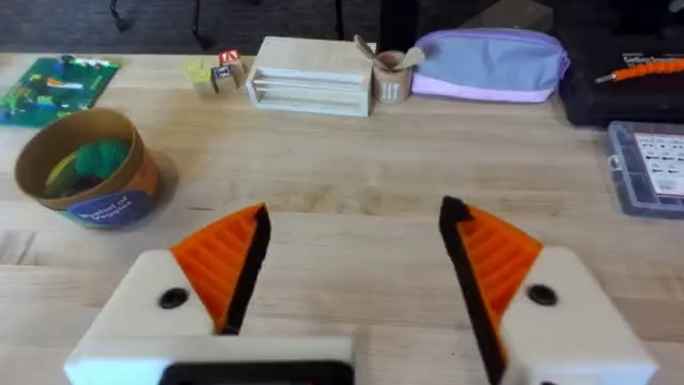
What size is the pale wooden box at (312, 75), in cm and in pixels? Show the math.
Physical size ≈ 19.0 cm
Edges: (250, 70), (370, 80)
Size in pixels = √((370 − 250)² + (80 − 70)²) = 120 px
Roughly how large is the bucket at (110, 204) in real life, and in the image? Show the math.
Physical size ≈ 14.6 cm
Edges: (68, 216), (119, 114)
Size in pixels = √((119 − 68)² + (216 − 114)²) = 114 px
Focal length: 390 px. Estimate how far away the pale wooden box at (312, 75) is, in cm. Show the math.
Depth = focal length × physical size / size in pixels = 390 × 19.0 / 120 = 61.8 cm
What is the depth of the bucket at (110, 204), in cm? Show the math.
Depth = focal length × physical size / size in pixels = 390 × 14.6 / 114 = 49.9 cm
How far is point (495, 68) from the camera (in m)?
0.596
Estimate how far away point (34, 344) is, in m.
0.445
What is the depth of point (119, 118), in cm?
51.2
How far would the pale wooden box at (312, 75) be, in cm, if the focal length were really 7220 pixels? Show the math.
Depth = focal length × physical size / size in pixels = 7220 × 19.0 / 120 = 1143.2 cm
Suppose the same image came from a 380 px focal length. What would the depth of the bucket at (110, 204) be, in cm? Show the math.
Depth = focal length × physical size / size in pixels = 380 × 14.6 / 114 = 48.7 cm
